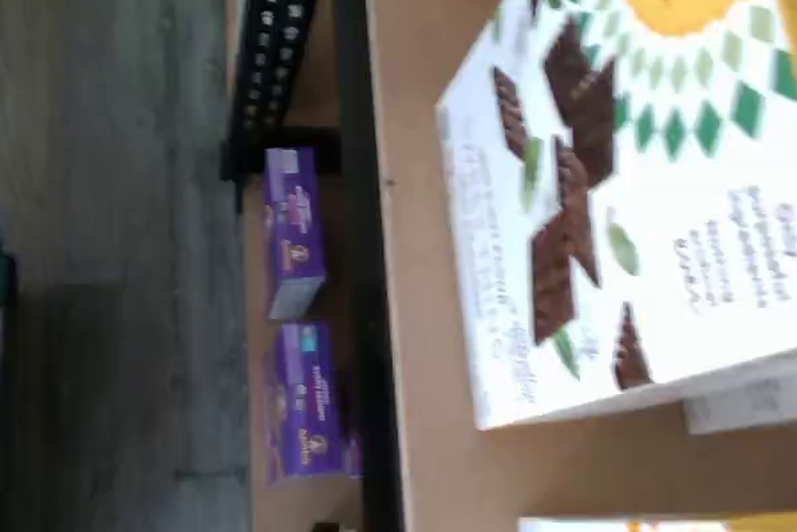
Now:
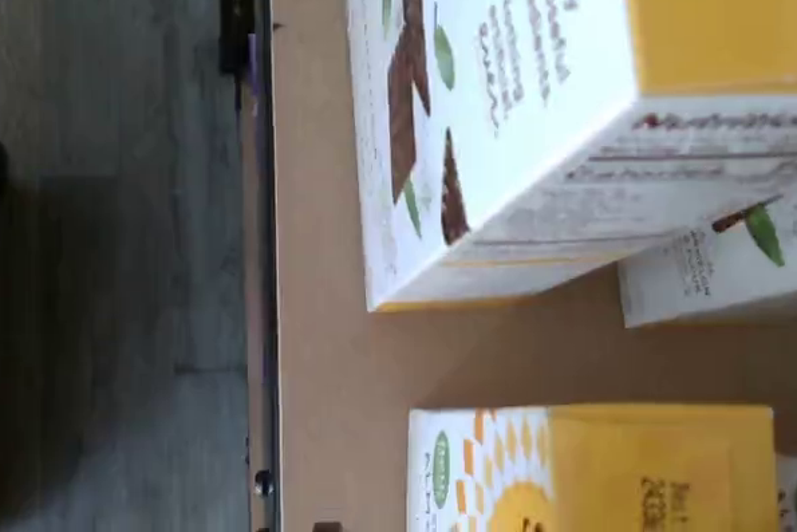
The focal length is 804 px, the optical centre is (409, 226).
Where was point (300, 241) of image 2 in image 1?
[419, 369]
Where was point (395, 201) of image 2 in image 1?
[538, 344]
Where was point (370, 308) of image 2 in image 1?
[481, 426]
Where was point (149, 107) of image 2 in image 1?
[151, 213]
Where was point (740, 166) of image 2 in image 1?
out of view
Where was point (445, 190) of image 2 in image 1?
[620, 349]
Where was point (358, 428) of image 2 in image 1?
out of view
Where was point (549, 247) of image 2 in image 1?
[694, 389]
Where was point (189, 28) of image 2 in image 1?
[190, 137]
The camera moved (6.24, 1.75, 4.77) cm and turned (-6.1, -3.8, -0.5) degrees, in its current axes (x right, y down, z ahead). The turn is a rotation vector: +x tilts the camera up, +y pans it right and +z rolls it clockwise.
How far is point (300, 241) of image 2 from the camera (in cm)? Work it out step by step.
Same point in image 1: (419, 369)
Lens distortion: small
Corrected for the turn = (419, 369) rotated by (6.1, 3.8, 0.5) degrees = (471, 283)
Shift in x = 471 - 300 = 171 px
Pixels from centre = 471 - 409 = 62 px
Depth = (focal length * move right - pixels from centre * move ahead) / shift = (804 * 6.24 - 62 * 4.77) / 171 = (5016.96 - 295.74) / 171 = 4721.22 / 171 = 27.6 cm
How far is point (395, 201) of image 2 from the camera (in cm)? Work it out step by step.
Same point in image 1: (538, 344)
Lens distortion: small
Corrected for the turn = (538, 344) rotated by (6.1, 3.8, 0.5) degrees = (591, 260)
Shift in x = 591 - 395 = 196 px
Pixels from centre = 591 - 409 = 182 px
Depth = (focal length * move right - pixels from centre * move ahead) / shift = (804 * 6.24 - 182 * 4.77) / 196 = (5016.96 - 868.14) / 196 = 4148.82 / 196 = 21.2 cm
